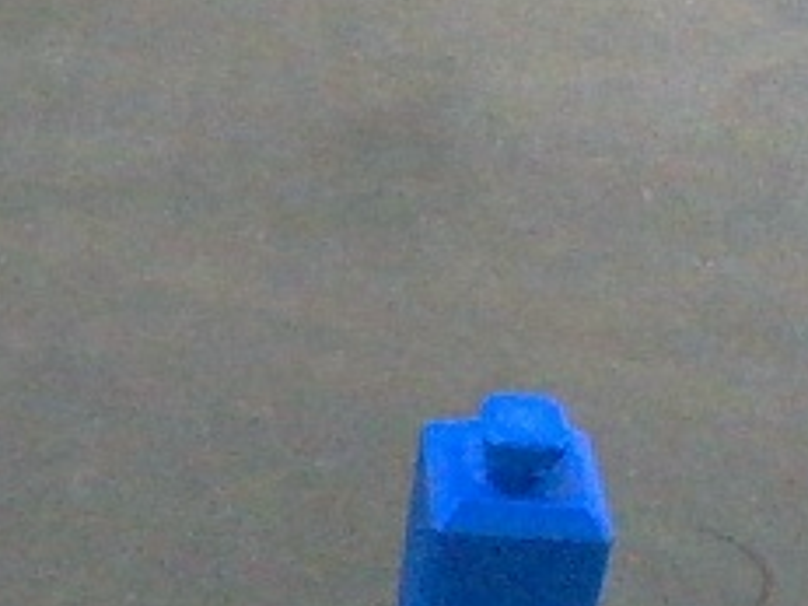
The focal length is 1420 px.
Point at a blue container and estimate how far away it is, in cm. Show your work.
Pixel: (508, 551)
Edge pixels: (407, 551), (602, 572)
Apparent size = √((602 - 407)² + (572 - 551)²) = 196 px
True size ≈ 4.9 cm
Distance = focal length × true size / apparent size = 1420 × 4.9 / 196 = 35.5 cm
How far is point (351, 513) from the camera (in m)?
0.468
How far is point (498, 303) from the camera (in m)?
0.596
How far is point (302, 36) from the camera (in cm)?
87.4
